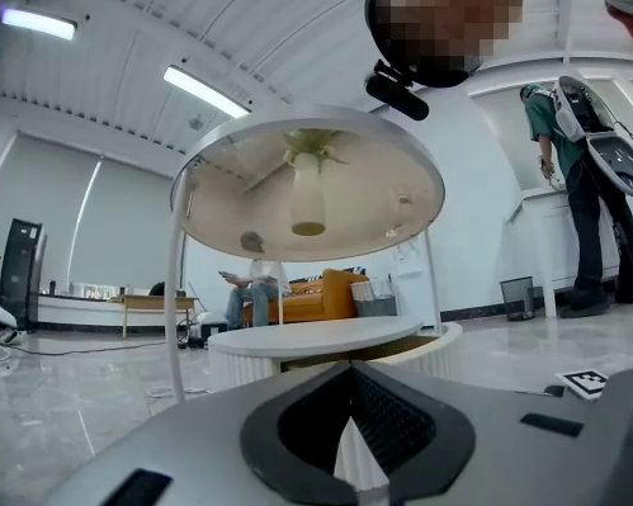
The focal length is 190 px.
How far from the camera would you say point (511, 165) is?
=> 1.13 m.
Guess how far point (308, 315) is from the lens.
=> 1.53 m.
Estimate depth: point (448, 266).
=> 1.44 m.
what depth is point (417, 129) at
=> 1.80 m.
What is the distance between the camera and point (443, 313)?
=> 1.41 m.
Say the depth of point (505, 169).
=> 1.18 m.
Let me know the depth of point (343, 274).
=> 1.58 m.
